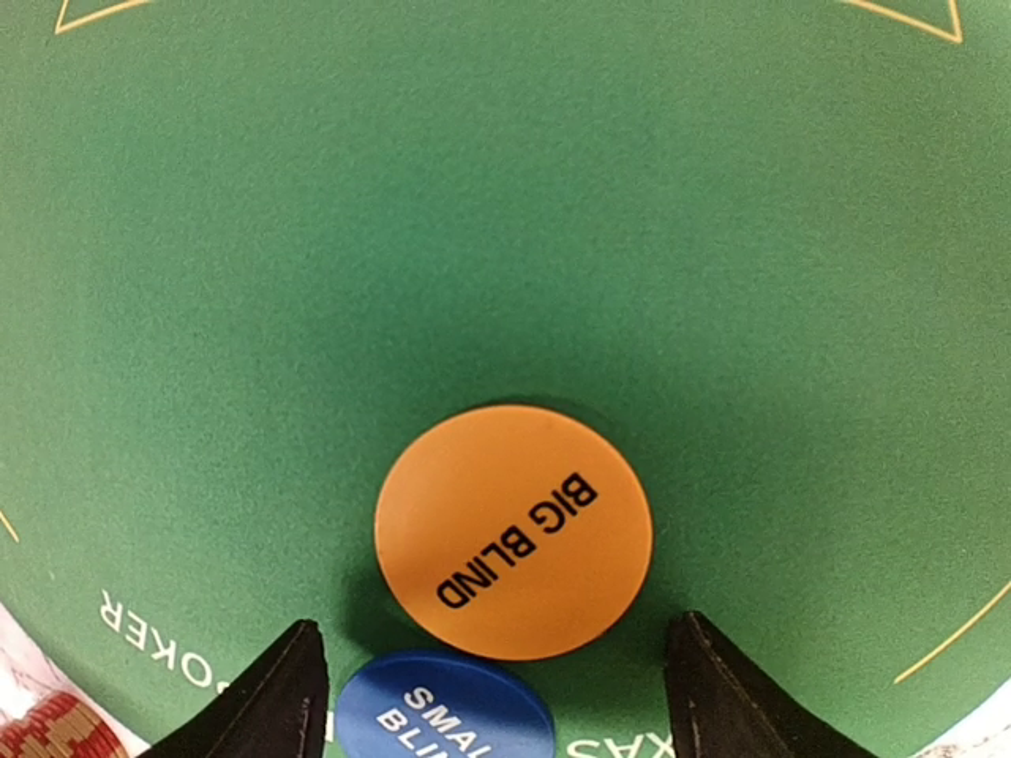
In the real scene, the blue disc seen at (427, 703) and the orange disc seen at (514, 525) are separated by 0.05 metres, point to point.
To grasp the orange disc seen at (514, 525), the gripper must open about 0.05 metres.
